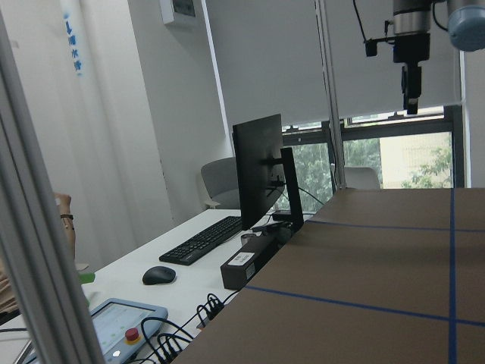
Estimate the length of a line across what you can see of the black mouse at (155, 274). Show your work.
Actual span: about 9.5 cm
Edges: (143, 276), (175, 273)
Span in the image = sqrt((175 - 143)^2 + (276 - 273)^2) = 32 px
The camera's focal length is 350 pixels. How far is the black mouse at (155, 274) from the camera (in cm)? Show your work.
Depth = focal length * actual span / span in the image = 350 * 9.5 / 32 = 103.9 cm
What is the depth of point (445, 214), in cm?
95.1
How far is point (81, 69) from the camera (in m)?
2.222
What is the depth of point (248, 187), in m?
1.023
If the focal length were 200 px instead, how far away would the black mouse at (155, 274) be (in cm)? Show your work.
Depth = focal length * actual span / span in the image = 200 * 9.5 / 32 = 59.4 cm
